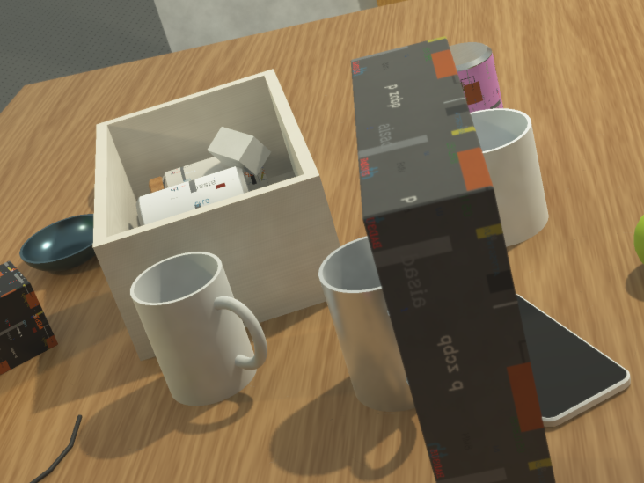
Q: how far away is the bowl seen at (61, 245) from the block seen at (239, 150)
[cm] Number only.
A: 25.7
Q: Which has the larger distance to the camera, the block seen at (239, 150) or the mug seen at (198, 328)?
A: block
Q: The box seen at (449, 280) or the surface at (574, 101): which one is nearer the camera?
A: box seen at (449, 280)
